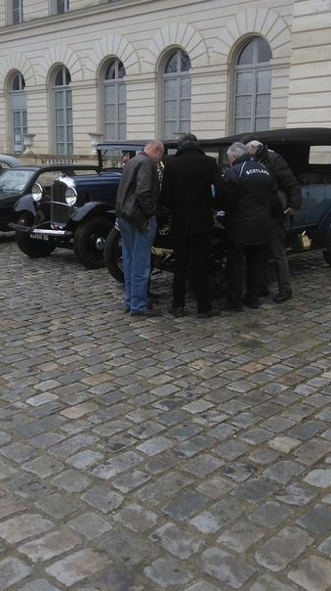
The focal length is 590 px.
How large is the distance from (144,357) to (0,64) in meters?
24.6

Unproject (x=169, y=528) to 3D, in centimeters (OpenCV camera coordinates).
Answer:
(2, 107, 276)

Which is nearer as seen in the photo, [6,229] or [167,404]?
[167,404]

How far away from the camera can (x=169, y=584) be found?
7.93ft

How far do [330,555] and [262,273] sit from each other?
411cm

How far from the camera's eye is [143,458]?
133 inches

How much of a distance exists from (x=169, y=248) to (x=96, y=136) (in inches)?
615

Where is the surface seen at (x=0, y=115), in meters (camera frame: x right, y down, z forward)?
(-7.44, -8.08, 26.59)

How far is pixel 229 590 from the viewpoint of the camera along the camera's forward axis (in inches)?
93.7

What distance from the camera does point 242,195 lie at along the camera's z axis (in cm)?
602

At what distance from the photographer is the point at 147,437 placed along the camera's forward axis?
3.60 metres

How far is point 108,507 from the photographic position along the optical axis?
2932mm

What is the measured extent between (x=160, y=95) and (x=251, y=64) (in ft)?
12.2

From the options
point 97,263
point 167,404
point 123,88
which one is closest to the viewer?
point 167,404

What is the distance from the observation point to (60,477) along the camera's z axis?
3.19m

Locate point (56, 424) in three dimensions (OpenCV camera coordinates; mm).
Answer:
(-689, 809, 3782)

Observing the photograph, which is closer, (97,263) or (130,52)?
(97,263)

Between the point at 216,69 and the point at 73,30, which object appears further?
the point at 73,30

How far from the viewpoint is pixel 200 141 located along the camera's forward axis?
7.05m

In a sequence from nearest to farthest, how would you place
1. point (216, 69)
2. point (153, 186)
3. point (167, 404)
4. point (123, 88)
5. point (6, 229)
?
point (167, 404), point (153, 186), point (6, 229), point (216, 69), point (123, 88)

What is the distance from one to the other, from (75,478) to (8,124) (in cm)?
2545

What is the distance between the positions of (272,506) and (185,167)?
3.65m

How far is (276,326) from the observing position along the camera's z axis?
229 inches
